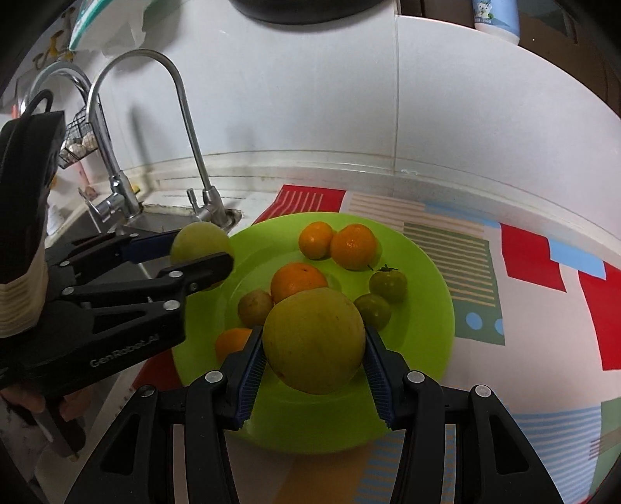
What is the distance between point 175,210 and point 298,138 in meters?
0.248

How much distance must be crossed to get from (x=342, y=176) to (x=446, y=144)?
0.458 feet

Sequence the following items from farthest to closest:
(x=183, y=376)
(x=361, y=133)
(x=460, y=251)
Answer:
(x=361, y=133), (x=460, y=251), (x=183, y=376)

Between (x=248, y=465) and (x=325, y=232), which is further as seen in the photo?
(x=325, y=232)

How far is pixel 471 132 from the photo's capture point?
7.74 inches

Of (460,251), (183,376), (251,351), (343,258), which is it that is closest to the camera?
(251,351)

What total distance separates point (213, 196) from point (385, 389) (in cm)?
29.3

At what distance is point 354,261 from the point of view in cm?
19.3

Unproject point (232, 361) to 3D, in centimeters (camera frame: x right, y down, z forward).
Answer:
(-3.2, 3.8, 8.6)

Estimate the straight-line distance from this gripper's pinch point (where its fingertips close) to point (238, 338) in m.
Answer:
0.048

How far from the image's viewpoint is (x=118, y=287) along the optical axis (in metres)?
0.084

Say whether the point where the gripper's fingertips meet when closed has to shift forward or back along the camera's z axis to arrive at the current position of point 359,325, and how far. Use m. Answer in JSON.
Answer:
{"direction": "back", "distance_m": 0.032}

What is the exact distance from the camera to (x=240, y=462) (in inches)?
4.18

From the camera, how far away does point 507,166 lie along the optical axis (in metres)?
0.200

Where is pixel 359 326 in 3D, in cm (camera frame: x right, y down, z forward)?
(1.9, 2.5, 9.6)

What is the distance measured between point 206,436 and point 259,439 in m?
0.080

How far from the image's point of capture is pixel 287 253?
23.0 cm

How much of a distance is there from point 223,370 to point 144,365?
0.124 meters

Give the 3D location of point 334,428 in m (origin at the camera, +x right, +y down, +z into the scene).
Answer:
(0.012, 0.091, 0.111)

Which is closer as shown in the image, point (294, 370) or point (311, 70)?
point (294, 370)

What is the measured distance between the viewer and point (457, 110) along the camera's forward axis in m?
0.187

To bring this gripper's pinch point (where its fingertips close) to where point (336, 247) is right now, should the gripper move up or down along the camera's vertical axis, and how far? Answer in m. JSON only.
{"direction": "up", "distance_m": 0.052}

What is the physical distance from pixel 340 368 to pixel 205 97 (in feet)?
1.282

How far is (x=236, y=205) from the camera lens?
327mm

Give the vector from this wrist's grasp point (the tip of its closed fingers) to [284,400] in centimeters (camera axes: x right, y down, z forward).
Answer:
(-1.9, 4.6, 0.2)

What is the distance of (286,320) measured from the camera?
9.1 cm
